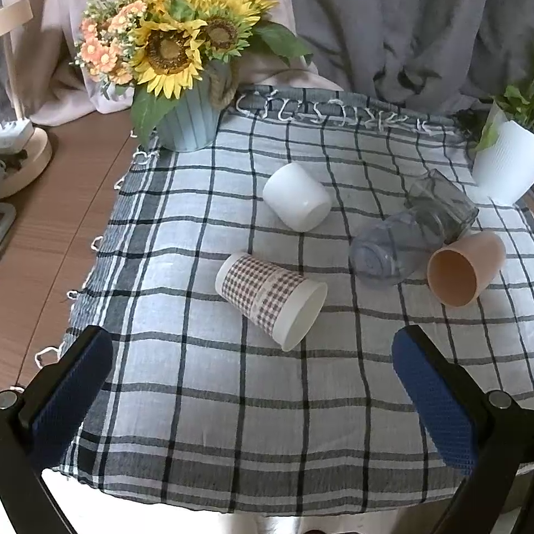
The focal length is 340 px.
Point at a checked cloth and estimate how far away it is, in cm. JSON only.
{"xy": [233, 409], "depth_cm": 28.1}
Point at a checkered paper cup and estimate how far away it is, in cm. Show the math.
Location: (269, 300)
Edge pixels: (248, 319), (288, 270)
Size in the image = √((288 - 248)² + (319 - 270)²) = 63 px
Real size ≈ 5.8 cm
Depth = focal length × real size / size in the image = 340 × 5.8 / 63 = 31.3 cm
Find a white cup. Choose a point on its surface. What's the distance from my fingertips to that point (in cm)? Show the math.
Where the fingertips would meet: pixel (251, 320), depth ≈ 13.1 cm
White cup: pixel (296, 197), depth ≈ 38.9 cm
Forward = object depth - fingertip depth = 38.9 - 13.1 = 25.8 cm
Right of the fingertips ≈ 5.1 cm
Down from the fingertips ≈ -7.3 cm
Distance = √(forward² + right² + down²) = √(25.8² + 5.1² + (-7.3)²) = 27.3 cm
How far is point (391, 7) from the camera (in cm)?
42.9
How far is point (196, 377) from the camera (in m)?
0.299
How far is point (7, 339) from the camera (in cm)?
30.5
